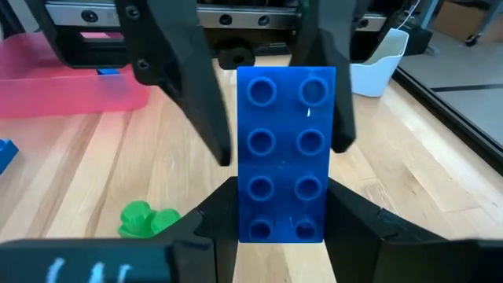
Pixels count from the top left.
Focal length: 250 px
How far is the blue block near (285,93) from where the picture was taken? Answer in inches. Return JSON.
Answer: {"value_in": 3.2}
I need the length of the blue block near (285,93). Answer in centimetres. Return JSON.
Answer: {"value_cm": 6.0}
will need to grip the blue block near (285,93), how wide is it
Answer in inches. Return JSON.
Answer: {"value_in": 1.2}
